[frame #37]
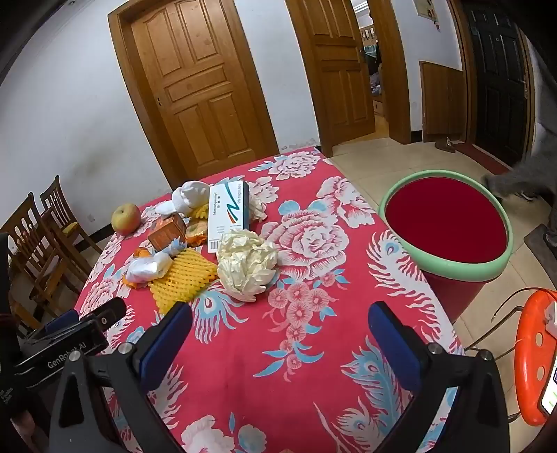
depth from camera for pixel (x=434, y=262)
19.7 cm
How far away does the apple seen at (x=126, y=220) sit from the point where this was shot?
36.2 cm
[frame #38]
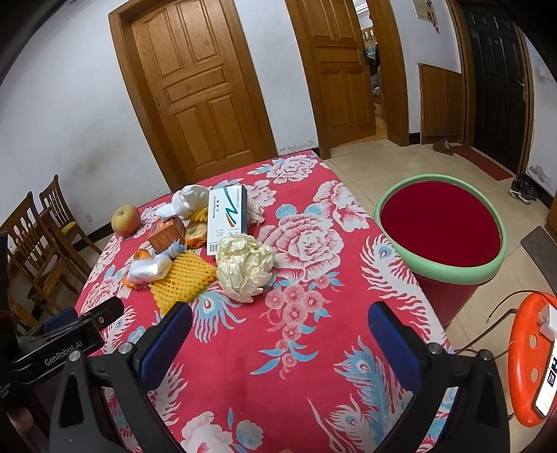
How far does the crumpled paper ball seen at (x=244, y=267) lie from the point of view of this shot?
20.8 cm
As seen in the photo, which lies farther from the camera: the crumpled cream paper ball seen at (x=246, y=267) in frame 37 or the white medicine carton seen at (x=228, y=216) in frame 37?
the white medicine carton
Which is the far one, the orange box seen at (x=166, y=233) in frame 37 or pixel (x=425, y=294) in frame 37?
the orange box seen at (x=166, y=233) in frame 37
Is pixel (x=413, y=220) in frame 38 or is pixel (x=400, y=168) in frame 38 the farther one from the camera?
pixel (x=400, y=168) in frame 38
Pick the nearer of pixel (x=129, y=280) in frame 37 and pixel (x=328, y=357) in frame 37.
pixel (x=328, y=357) in frame 37
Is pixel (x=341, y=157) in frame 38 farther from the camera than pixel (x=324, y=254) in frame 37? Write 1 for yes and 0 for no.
1
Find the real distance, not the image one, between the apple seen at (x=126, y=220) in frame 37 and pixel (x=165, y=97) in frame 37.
163.6 cm
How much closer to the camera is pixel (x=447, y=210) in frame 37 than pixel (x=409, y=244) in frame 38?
10.2 cm
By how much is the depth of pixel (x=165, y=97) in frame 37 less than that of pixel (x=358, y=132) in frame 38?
63.8 cm
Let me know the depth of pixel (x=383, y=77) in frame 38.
144.6 cm
